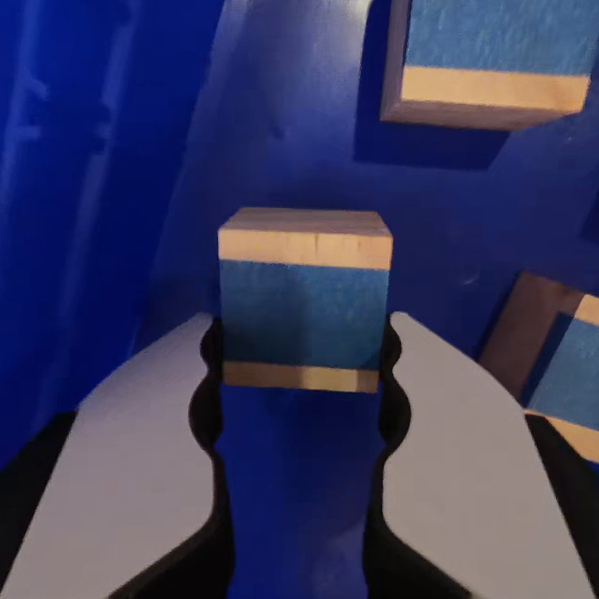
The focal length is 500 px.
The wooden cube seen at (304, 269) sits 4.5 in from the camera.
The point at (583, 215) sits 6.0 in from the camera.
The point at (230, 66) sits 5.8 in from the camera.
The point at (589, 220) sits 6.1 in from the camera.
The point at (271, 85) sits 5.8 in from the camera.
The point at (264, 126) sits 5.9 in from the camera.
